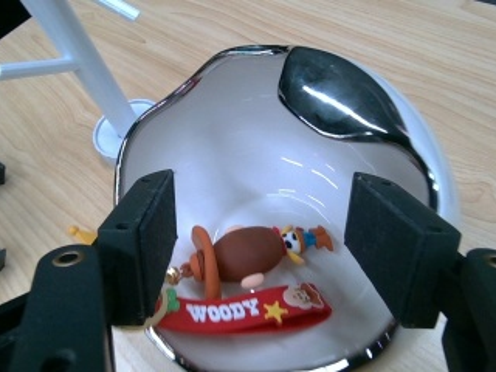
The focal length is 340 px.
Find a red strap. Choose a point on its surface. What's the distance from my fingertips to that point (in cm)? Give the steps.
Where the fingertips would meet: pixel (261, 205), depth ≈ 11.2 cm
Red strap: pixel (287, 313), depth ≈ 13.2 cm
Ahead = object depth − fingertip depth = 13.2 − 11.2 = 2.0 cm
Right of the fingertips ≈ 1.2 cm
Down from the fingertips ≈ 4.4 cm
Total distance = √(ahead² + right² + down²) = √(2.0² + 1.2² + 4.4²) = 5.0 cm
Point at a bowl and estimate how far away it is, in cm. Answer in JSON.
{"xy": [253, 158], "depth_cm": 17.6}
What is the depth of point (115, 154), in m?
0.246
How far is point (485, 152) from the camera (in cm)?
20.7
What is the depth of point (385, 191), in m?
0.088
